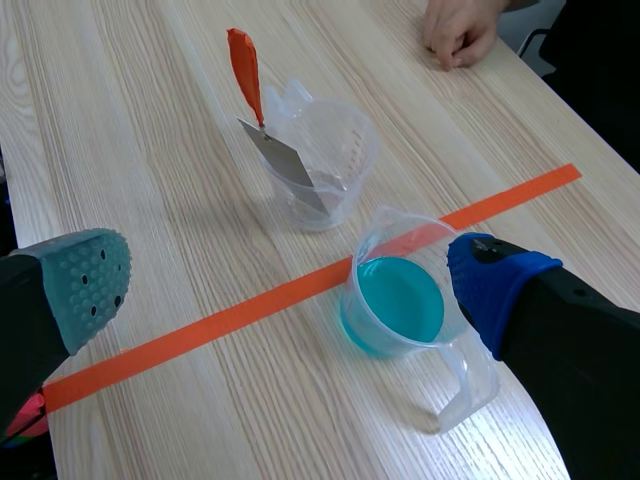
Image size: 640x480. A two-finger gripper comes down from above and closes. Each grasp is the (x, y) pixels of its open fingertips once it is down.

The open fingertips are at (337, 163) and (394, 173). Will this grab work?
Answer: Yes

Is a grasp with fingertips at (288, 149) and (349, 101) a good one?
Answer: No

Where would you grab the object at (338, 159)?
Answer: [[237, 107], [301, 66]]

